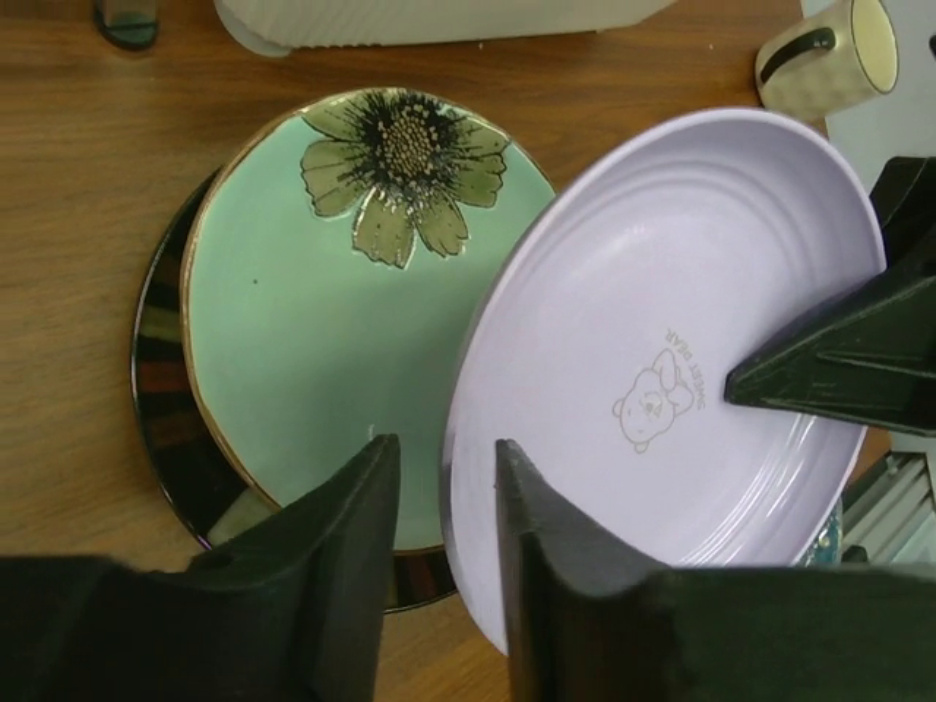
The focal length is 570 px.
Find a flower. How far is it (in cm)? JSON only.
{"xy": [401, 152], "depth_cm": 24.8}
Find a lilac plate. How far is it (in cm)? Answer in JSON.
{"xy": [726, 220], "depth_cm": 19.6}
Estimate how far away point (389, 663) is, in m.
0.287
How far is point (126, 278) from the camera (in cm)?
23.4
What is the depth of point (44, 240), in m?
0.219
